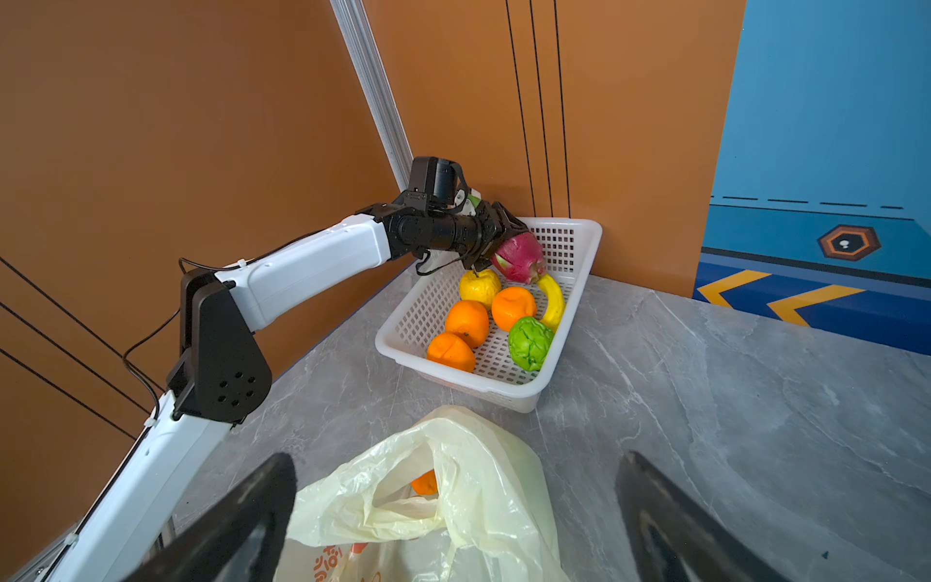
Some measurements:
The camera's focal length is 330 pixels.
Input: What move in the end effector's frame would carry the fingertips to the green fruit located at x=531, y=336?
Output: Right by 10.4 centimetres, then down by 17.9 centimetres, then forward by 31.9 centimetres.
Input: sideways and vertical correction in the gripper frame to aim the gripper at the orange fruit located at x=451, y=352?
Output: Left by 1.0 centimetres, then down by 21.1 centimetres.
